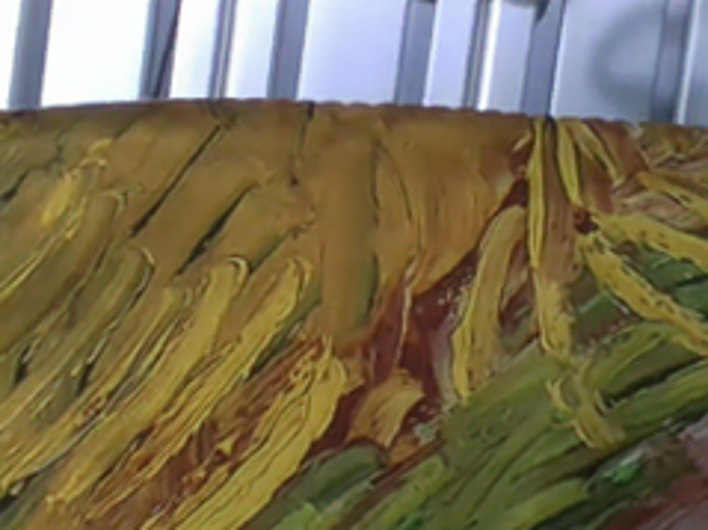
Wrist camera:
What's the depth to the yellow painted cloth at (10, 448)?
16.7 inches from the camera.
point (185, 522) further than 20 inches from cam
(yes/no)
No
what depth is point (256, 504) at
It's 16.7 inches away.
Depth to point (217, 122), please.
Depth: 16.4 inches.
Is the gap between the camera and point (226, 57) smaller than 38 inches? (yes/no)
Yes
